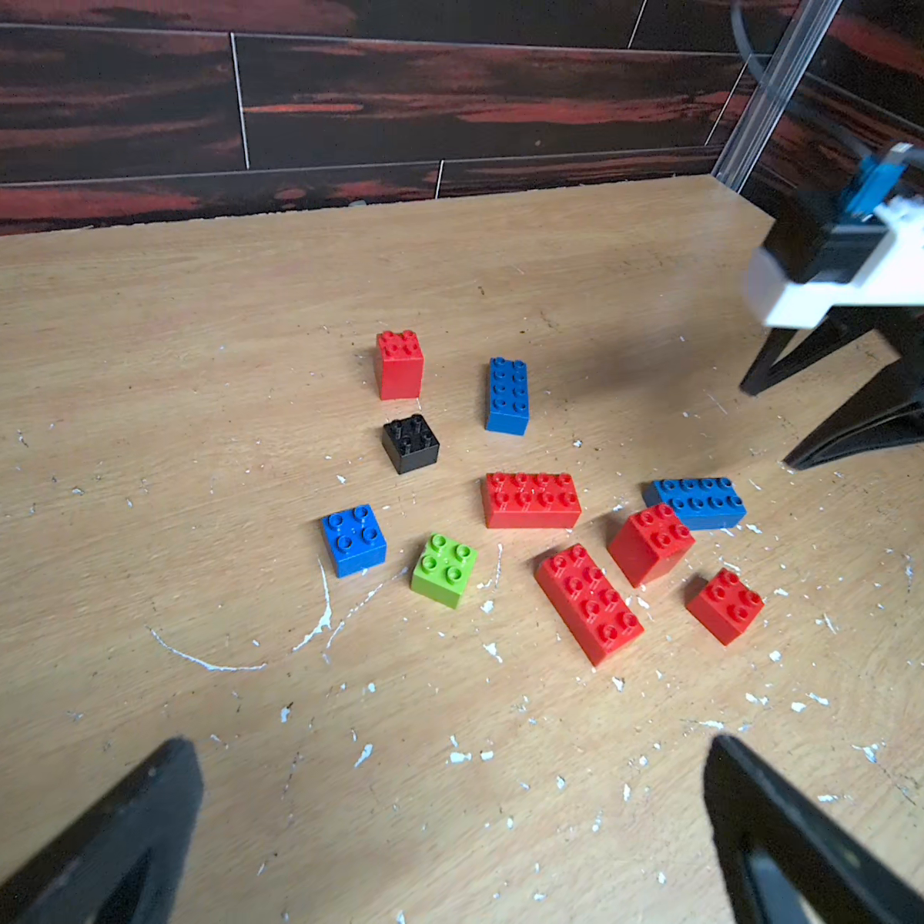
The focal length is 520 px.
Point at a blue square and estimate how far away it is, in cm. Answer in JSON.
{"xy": [353, 530], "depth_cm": 31.8}
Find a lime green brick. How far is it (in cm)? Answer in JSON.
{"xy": [445, 566], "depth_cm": 31.4}
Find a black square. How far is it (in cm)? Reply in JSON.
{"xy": [409, 437], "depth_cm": 36.6}
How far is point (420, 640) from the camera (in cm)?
30.3
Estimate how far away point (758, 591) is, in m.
0.360
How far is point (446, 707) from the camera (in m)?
0.283
